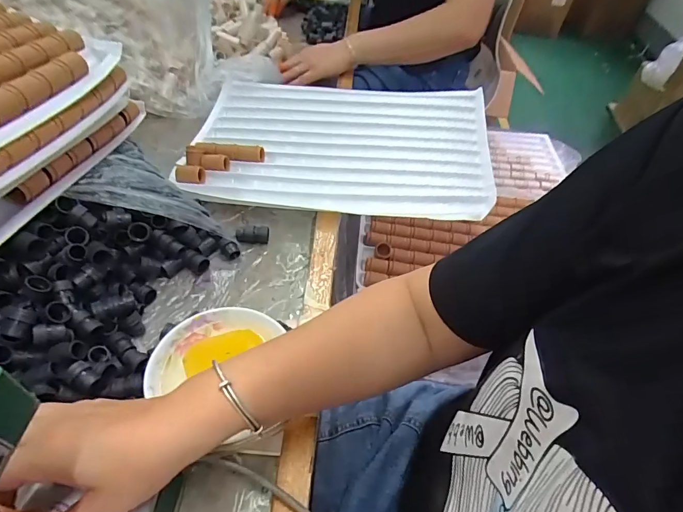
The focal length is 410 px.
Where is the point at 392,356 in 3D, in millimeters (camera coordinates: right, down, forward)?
(40, 79, 322)

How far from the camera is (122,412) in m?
0.264

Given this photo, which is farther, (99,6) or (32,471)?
(99,6)

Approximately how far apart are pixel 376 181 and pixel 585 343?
0.400 m

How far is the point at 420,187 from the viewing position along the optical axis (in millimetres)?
552

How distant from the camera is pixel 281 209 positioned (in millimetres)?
557

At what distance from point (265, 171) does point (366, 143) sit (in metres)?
0.163

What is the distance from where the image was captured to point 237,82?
28.81 inches

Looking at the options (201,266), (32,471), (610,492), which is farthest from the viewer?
(201,266)

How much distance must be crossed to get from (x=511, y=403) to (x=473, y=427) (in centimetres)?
4.4

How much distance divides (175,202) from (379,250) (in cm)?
32.0

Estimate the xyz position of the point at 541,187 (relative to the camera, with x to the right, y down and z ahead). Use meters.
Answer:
(0.454, -0.155, 0.941)

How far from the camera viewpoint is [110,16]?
2.368 feet

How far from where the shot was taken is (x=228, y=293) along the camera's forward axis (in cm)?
46.8

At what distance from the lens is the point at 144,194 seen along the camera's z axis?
1.522 ft

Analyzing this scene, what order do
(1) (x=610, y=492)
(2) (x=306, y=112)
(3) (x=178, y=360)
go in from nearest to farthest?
(1) (x=610, y=492), (3) (x=178, y=360), (2) (x=306, y=112)

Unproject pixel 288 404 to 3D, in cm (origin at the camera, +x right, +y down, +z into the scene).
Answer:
(-3.8, 10.7, 29.2)

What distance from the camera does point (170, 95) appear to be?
2.240ft

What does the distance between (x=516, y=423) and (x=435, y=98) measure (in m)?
0.581

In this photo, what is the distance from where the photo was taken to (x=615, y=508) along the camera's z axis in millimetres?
164

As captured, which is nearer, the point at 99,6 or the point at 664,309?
the point at 664,309

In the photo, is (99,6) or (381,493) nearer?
(381,493)
